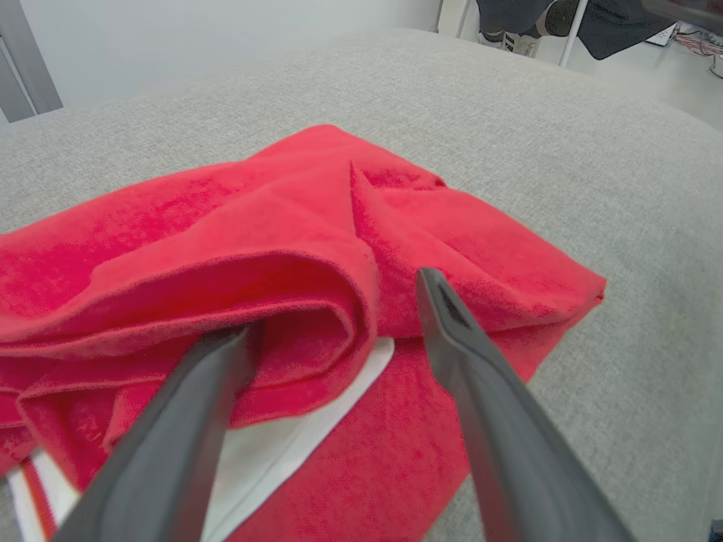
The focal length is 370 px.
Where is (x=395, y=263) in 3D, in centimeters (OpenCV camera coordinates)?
(1.1, -0.2, 12.0)

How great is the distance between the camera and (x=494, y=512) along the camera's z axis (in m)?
0.064

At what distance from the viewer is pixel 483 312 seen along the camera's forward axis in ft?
0.421

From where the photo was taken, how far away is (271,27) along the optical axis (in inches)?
26.84

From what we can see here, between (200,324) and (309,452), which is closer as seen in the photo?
(200,324)

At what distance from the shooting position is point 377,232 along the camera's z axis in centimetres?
12.2

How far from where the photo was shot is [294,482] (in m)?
0.108

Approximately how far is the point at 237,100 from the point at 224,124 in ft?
0.159

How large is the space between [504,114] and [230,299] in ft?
1.046

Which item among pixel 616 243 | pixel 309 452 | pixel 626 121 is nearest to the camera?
pixel 309 452

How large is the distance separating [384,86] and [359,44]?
166 mm

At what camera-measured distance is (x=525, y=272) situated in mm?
154

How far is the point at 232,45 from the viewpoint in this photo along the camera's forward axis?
642mm

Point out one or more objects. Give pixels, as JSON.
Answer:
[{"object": "garment", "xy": [266, 218]}]

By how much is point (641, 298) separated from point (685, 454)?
79mm

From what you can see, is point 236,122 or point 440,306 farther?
point 236,122

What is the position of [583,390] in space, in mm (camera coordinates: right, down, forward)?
(92, 50, 161)

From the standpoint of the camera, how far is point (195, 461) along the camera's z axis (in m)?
0.061
